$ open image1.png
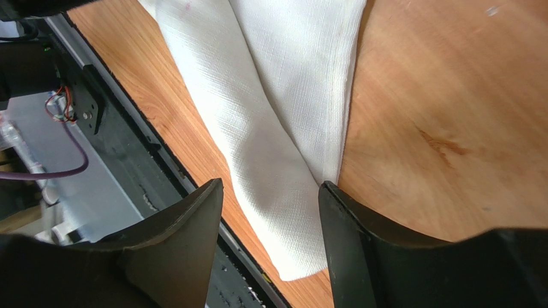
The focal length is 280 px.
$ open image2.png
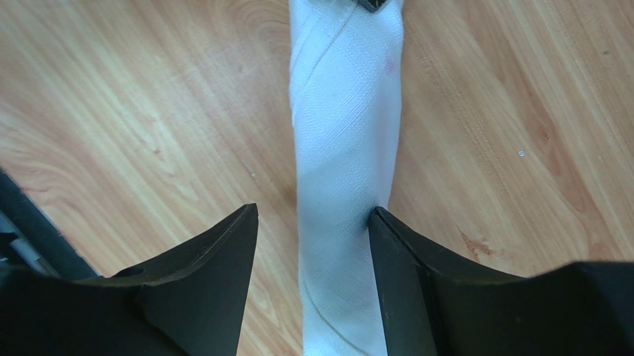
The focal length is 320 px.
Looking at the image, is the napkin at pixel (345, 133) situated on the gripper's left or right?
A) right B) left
A)
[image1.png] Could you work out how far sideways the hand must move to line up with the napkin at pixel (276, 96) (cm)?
right: 0.5 centimeters
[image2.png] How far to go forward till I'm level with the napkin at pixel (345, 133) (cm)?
2.3 centimeters
